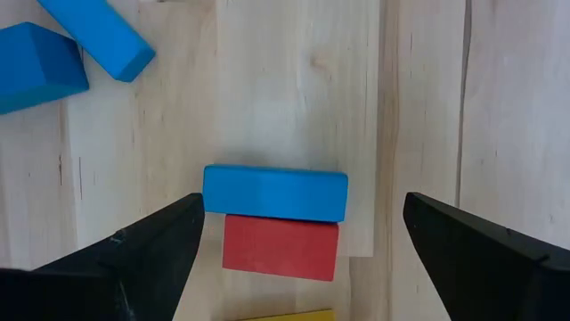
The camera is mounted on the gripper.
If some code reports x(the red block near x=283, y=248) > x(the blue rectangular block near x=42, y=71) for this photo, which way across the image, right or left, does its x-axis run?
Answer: right
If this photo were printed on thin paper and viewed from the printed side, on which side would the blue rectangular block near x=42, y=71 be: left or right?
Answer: left
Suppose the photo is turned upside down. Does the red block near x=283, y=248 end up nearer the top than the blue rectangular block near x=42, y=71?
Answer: yes
